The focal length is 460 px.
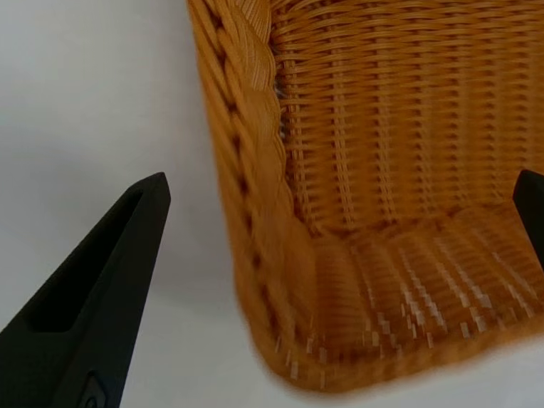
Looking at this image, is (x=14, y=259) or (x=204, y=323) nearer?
(x=14, y=259)

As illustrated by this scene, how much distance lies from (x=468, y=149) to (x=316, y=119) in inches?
3.37

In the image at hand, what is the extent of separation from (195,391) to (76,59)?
0.176 meters

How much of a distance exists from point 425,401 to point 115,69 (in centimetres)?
25.8

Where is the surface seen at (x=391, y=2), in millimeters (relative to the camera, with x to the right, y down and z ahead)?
(59, -98, 219)

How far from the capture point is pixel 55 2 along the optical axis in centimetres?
21.1

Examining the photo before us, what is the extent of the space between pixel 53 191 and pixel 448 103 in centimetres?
20.0

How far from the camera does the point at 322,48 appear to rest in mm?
219

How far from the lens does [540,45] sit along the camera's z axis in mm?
234

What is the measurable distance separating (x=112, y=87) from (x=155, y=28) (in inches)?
1.36

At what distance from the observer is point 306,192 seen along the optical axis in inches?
9.13

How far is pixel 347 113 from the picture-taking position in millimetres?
226

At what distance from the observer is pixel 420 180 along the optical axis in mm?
237

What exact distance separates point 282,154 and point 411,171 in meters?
0.070

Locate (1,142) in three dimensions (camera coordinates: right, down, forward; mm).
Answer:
(-120, -28, 215)

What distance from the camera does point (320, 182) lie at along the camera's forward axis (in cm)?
23.2

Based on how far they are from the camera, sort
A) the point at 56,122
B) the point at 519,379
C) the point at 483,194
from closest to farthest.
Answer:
the point at 56,122 → the point at 483,194 → the point at 519,379

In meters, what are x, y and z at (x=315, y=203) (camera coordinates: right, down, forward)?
(0.022, 0.000, 0.234)

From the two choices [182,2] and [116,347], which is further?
[182,2]

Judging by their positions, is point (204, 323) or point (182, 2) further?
point (204, 323)

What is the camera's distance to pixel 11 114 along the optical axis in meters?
0.214

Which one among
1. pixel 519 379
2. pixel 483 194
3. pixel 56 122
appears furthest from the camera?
pixel 519 379

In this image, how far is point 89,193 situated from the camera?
0.739 feet
